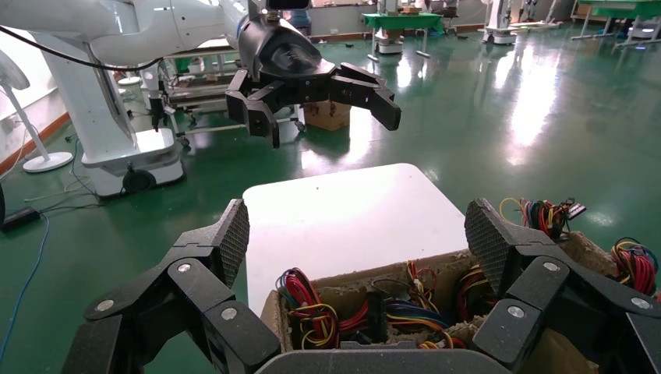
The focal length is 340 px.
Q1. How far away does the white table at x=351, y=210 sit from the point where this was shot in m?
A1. 0.94 m

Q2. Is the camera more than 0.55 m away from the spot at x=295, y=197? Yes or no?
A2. yes

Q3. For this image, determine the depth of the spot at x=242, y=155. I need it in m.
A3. 2.80 m

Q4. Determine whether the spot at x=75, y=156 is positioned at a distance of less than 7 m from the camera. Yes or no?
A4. yes

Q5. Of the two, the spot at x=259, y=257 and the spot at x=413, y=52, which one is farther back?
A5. the spot at x=413, y=52

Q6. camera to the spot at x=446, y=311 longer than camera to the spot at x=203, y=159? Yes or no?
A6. no

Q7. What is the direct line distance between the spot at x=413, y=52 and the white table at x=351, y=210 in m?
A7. 5.65 m

